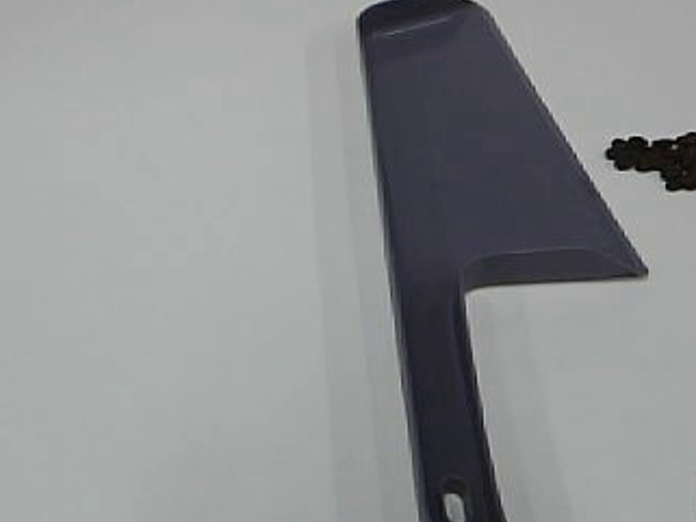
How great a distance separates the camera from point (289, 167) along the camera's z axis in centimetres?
53.4

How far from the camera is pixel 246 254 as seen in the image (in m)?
0.50

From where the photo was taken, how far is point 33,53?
58.6 centimetres

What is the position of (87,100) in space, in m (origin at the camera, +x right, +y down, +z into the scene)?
(-0.139, -0.085, 0.562)

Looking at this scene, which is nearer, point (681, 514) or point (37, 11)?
point (681, 514)

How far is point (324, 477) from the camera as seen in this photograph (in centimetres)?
42.0

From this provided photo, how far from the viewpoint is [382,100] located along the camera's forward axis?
1.853 ft

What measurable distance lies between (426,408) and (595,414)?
69 mm

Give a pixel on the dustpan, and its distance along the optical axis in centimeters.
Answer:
(471, 183), 52.6 centimeters

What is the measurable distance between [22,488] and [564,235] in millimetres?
265

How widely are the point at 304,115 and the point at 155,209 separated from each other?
0.10m

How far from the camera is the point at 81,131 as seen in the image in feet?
1.79

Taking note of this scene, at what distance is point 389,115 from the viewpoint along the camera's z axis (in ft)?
1.83

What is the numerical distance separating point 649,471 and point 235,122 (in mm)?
267

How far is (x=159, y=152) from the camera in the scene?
53.8 centimetres

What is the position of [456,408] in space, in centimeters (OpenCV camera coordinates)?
(4.3, 5.9, 43.4)

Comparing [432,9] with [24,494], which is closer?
[24,494]
